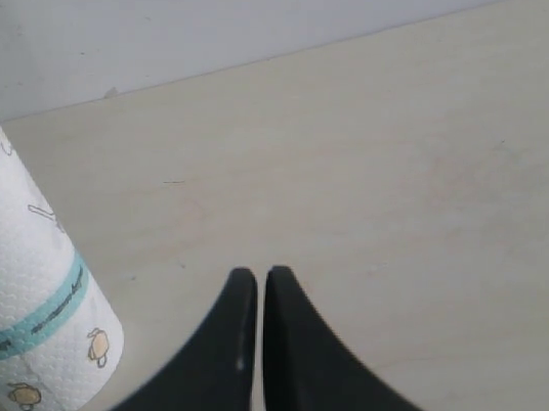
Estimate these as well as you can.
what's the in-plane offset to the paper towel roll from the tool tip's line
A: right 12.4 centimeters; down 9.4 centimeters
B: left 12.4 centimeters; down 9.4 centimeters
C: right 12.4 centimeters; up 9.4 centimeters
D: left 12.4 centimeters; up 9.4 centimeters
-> B: left 12.4 centimeters; down 9.4 centimeters
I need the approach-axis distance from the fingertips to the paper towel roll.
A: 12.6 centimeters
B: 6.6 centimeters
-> A: 12.6 centimeters
